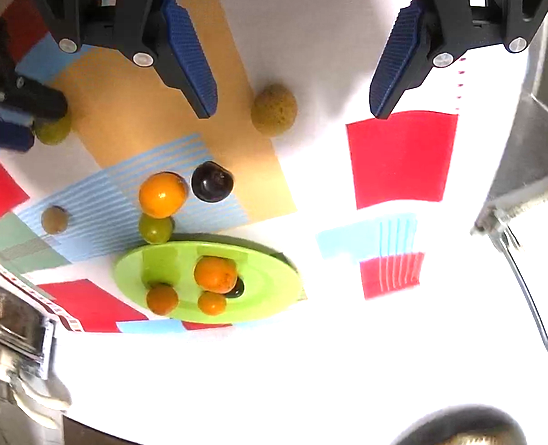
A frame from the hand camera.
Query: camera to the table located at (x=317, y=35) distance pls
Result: Approx. 0.119 m
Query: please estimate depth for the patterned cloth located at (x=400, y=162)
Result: Approx. 0.193 m
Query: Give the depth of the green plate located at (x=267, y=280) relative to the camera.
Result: Approx. 0.308 m
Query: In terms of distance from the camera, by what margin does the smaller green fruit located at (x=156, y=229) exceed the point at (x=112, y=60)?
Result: Approx. 0.091 m
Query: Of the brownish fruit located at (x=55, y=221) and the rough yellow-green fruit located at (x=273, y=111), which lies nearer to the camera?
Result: The rough yellow-green fruit
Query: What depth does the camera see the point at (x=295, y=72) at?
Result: Approx. 0.137 m
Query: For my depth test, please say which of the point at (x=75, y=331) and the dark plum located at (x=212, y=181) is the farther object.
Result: The point at (x=75, y=331)
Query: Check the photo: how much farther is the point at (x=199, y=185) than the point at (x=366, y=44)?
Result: Approx. 0.051 m
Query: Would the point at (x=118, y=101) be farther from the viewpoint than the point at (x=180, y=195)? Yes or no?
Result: No
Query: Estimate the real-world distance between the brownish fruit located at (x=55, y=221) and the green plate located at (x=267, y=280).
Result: Approx. 0.229 m
